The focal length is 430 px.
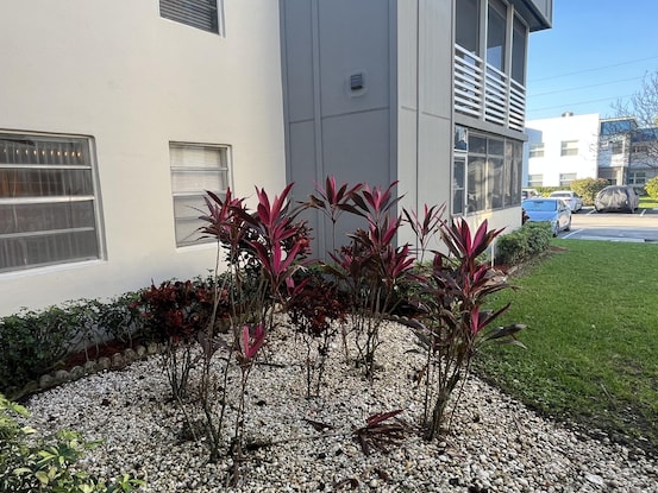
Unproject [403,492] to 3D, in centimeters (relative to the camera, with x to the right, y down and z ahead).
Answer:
(44, 146, 255)

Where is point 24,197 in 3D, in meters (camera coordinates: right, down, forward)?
(-3.35, -0.54, 4.56)

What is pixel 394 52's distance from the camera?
6264 millimetres

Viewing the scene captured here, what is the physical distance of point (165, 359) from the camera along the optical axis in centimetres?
415

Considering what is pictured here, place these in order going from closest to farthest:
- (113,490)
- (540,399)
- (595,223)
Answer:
(113,490), (540,399), (595,223)

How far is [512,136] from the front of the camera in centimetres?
1167

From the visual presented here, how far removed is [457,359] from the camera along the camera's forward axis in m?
2.99

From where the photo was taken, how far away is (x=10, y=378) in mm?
3826

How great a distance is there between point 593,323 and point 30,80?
738cm

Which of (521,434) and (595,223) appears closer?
(521,434)

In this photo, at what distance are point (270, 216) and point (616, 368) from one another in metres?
3.90

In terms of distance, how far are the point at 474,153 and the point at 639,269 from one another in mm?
4340

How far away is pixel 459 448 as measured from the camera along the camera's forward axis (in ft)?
9.80

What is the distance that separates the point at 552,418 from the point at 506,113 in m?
9.59

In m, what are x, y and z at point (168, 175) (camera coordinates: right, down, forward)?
(-2.20, -0.97, 5.73)

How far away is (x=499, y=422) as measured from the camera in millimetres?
3382

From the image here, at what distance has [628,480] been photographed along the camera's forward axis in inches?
109

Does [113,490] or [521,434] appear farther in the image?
[521,434]

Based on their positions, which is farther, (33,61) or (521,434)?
(33,61)

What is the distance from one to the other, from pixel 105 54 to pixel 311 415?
15.3ft

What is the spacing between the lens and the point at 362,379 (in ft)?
13.2

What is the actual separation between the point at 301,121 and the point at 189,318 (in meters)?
4.87

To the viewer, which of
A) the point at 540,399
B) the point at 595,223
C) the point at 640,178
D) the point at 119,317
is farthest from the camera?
the point at 640,178
